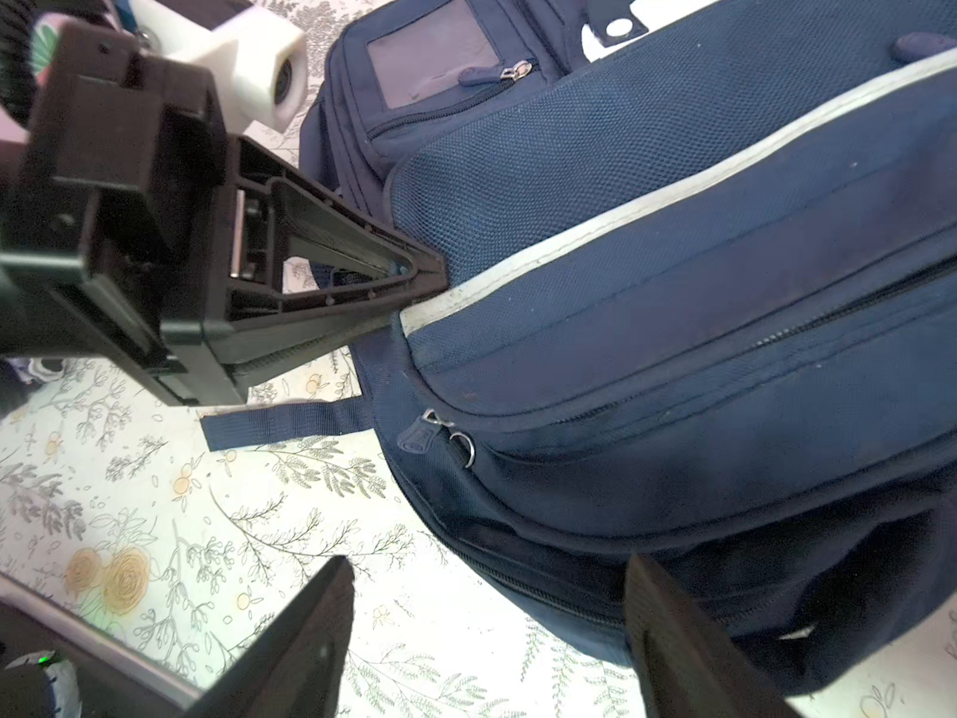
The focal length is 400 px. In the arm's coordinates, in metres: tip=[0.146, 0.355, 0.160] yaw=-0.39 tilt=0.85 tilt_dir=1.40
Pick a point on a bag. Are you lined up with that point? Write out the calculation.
Bag: pixel (731, 280)
Going straight down, the gripper lands at: (529, 550)
Gap right in the image ≈ 0.077 m
Gap up in the image ≈ 0.081 m
Image right, in the arm's axes = (cos(yaw), sin(yaw)) = (cos(-0.39), sin(-0.39)) = (0.925, -0.380)
Image up, in the arm's axes = (-sin(yaw), cos(yaw)) = (0.380, 0.925)
Move = gap right × image right + gap up × image up = 0.077 × (0.925, -0.380) + 0.081 × (0.380, 0.925) = (0.102, 0.046) m
Target = tip + move = (0.146, 0.355) + (0.102, 0.046) = (0.248, 0.401) m
Distance to move = √(0.102² + 0.046²) = 0.112 m
Lined up (within 0.02 m)? 0.112 ≥ 0.02, so no
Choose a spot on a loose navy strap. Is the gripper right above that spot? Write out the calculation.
Loose navy strap: pixel (284, 423)
Going straight down, the gripper lands at: (529, 550)
Gap right in the image ≈ -0.178 m
Gap up in the image ≈ 0.068 m
Image right, in the arm's axes = (cos(yaw), sin(yaw)) = (cos(-0.39), sin(-0.39)) = (0.925, -0.380)
Image up, in the arm's axes = (-sin(yaw), cos(yaw)) = (0.380, 0.925)
Move = gap right × image right + gap up × image up = -0.178 × (0.925, -0.380) + 0.068 × (0.380, 0.925) = (-0.139, 0.131) m
Target = tip + move = (0.146, 0.355) + (-0.139, 0.131) = (0.007, 0.486) m
Distance to move = √((-0.139)² + 0.131²) = 0.191 m
Lined up (within 0.02 m)? 0.191 ≥ 0.02, so no
